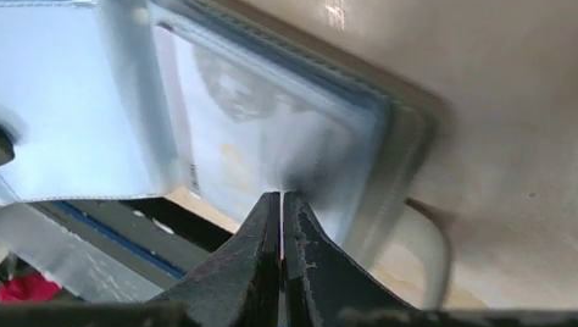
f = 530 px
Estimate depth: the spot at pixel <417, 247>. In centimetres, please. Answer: 15.0 cm
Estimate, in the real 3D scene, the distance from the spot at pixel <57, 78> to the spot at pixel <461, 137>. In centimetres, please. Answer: 10.4 cm
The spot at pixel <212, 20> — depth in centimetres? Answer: 11.9 cm
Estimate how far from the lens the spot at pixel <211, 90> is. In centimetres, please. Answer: 13.6 cm
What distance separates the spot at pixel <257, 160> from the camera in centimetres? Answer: 15.0 cm
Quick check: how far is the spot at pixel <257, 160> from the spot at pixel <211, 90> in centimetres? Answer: 2.5 cm
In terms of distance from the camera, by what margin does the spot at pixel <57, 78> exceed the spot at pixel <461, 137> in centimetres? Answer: 3.1 cm
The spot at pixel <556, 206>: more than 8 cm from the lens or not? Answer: Yes
